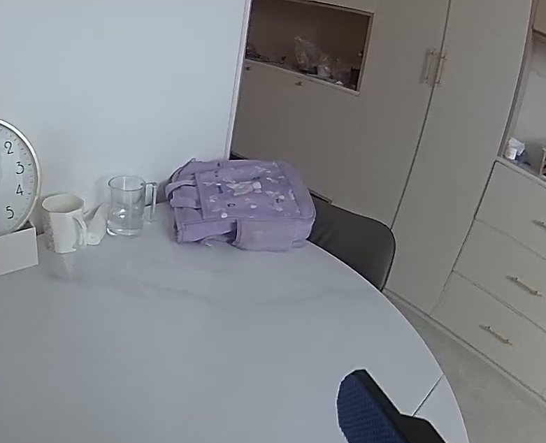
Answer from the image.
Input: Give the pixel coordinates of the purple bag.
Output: 240,204
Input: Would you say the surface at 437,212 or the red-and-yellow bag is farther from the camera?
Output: No red-and-yellow bag in this image
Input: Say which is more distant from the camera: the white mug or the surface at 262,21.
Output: The surface at 262,21
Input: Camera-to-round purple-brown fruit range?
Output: Round purple-brown fruit not found
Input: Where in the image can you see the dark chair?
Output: 356,239
